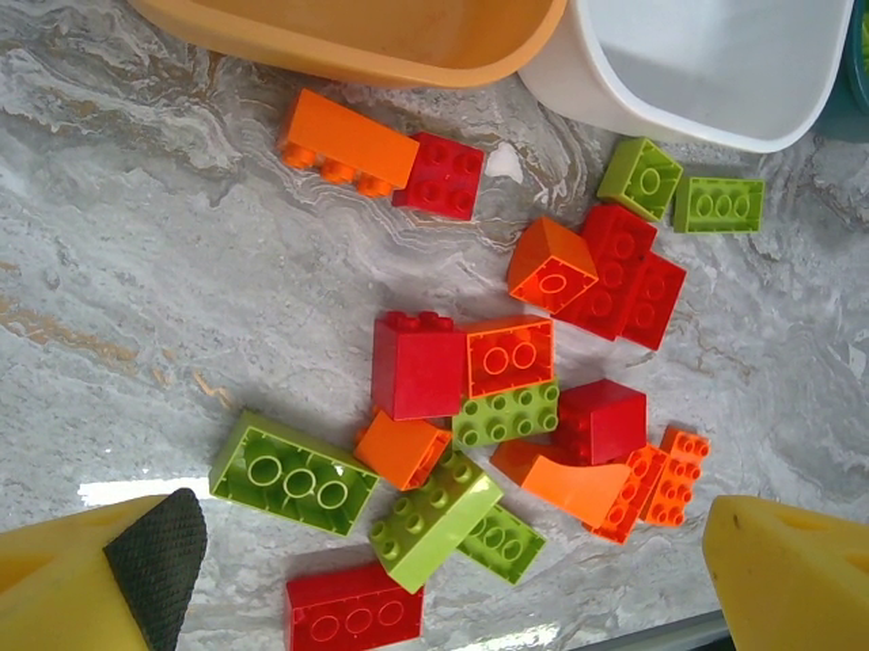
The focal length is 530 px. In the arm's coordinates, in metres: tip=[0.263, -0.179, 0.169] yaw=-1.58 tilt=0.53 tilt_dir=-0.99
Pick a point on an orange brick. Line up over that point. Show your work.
Orange brick: pixel (327, 136)
Spot straight below the gripper: (290, 356)
Error right in the picture ~ 0.012 m
Error up in the picture ~ 0.087 m
Picture right, in the arm's axes = (cos(yaw), sin(yaw)) = (cos(-1.58), sin(-1.58)) = (-0.009, -1.000)
Picture up, in the arm's axes = (-sin(yaw), cos(yaw)) = (1.000, -0.009)
Move = error right * picture right + error up * picture up = 0.012 * (-0.009, -1.000) + 0.087 * (1.000, -0.009) = (0.087, -0.013) m
New position = tip + move = (0.263, -0.179) + (0.087, -0.013) = (0.350, -0.192) m
Length of the move = sqrt(0.087**2 + (-0.013)**2) = 0.088 m
Lined up already (within 0.02 m)? 0.088 >= 0.02, so no
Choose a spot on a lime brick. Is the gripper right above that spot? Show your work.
Lime brick: pixel (273, 468)
Spot straight below the gripper: (290, 356)
Error right in the picture ~ -0.012 m
Error up in the picture ~ -0.044 m
Picture right, in the arm's axes = (cos(yaw), sin(yaw)) = (cos(-1.58), sin(-1.58)) = (-0.009, -1.000)
Picture up, in the arm's axes = (-sin(yaw), cos(yaw)) = (1.000, -0.009)
Move = error right * picture right + error up * picture up = -0.012 * (-0.009, -1.000) + (-0.044) * (1.000, -0.009) = (-0.044, 0.012) m
New position = tip + move = (0.263, -0.179) + (-0.044, 0.012) = (0.219, -0.167) m
Length of the move = sqrt((-0.044)**2 + 0.012**2) = 0.046 m
Lined up (within 0.02 m)? 0.046 >= 0.02, so no
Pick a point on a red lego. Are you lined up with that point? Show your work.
Red lego: pixel (448, 166)
Spot straight below the gripper: (290, 356)
Error right in the picture ~ 0.066 m
Error up in the picture ~ 0.081 m
Picture right, in the arm's axes = (cos(yaw), sin(yaw)) = (cos(-1.58), sin(-1.58)) = (-0.009, -1.000)
Picture up, in the arm's axes = (-sin(yaw), cos(yaw)) = (1.000, -0.009)
Move = error right * picture right + error up * picture up = 0.066 * (-0.009, -1.000) + 0.081 * (1.000, -0.009) = (0.080, -0.067) m
New position = tip + move = (0.263, -0.179) + (0.080, -0.067) = (0.343, -0.246) m
Length of the move = sqrt(0.080**2 + (-0.067)**2) = 0.104 m
Lined up (within 0.02 m)? 0.104 >= 0.02, so no
